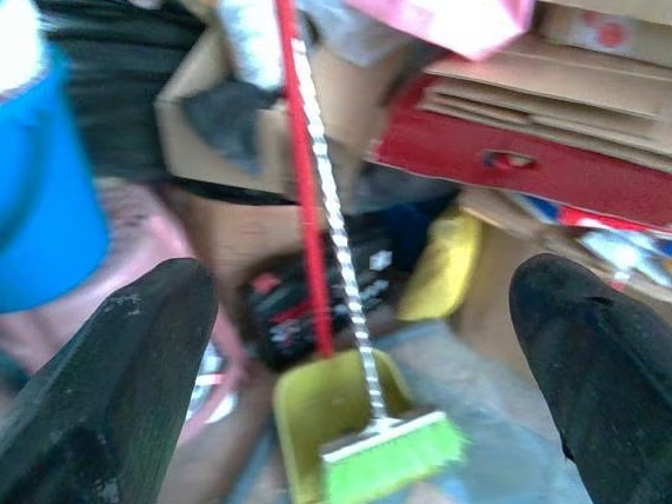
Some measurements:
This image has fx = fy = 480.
Question: How far away does the spot at pixel x=632, y=41 sit from the point where this was shot? Measure in cm. Leave out the unit.
Answer: 52.0

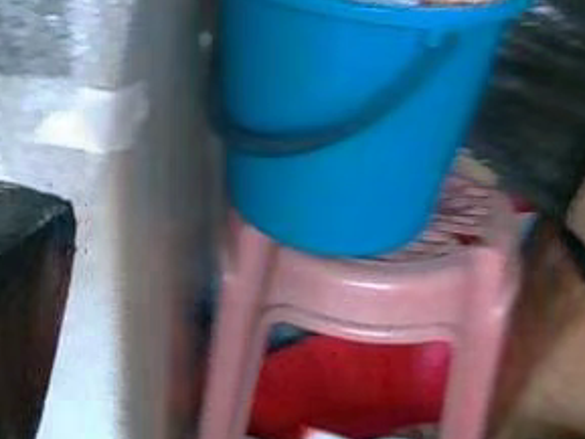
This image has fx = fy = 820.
Question: How far away does the spot at pixel x=41, y=162 sit from the point where this was shot? Measure in cm. Leave out the unit.
Answer: 42.5

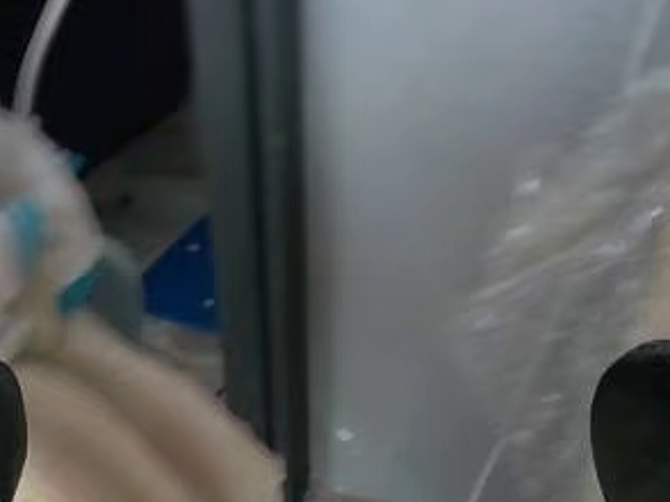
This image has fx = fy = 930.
Question: How far away does the spot at pixel x=484, y=373 sit from the point where this was shot? Measure in cm. Leave out the unit.
Answer: 25.6

